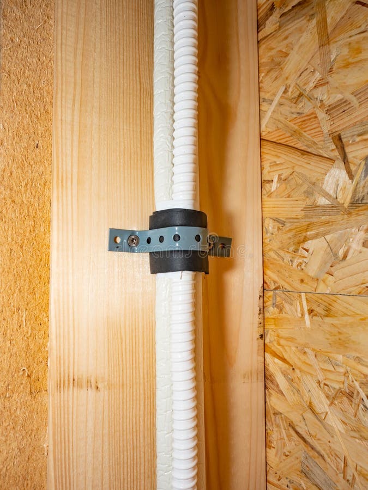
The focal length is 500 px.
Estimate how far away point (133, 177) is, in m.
0.413
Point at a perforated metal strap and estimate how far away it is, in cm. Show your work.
Position in the image: (168, 240)
Edge pixels: (108, 238), (230, 243)
Apparent span = sqrt((230 - 108)**2 + (243 - 238)**2) = 122 px
Physical span ~ 9.5 cm
Distance from the camera = focal length * physical span / apparent span = 500 * 9.5 / 122 = 38.9 cm
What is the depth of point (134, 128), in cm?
41.7
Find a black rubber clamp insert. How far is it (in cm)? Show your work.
Position in the image: (178, 255)
Edge pixels: (177, 208), (179, 271)
Apparent span = sqrt((179 - 177)**2 + (271 - 208)**2) = 63 px
Physical span ~ 4.8 cm
Distance from the camera = focal length * physical span / apparent span = 500 * 4.8 / 63 = 38.1 cm
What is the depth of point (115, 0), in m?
0.419
